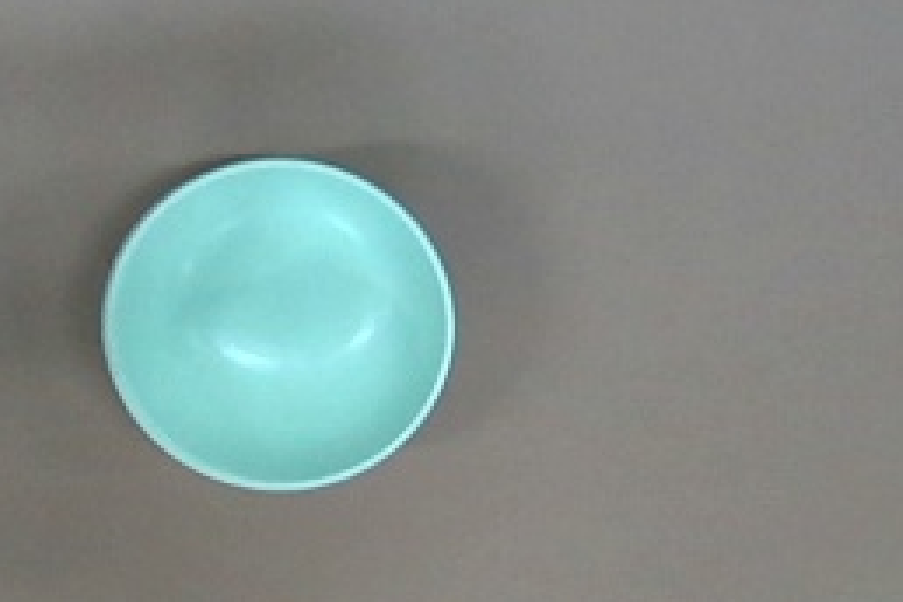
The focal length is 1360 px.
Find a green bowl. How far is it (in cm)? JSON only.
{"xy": [274, 313], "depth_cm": 56.6}
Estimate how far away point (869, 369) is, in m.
0.576
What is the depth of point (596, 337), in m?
0.574
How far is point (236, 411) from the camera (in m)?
0.565
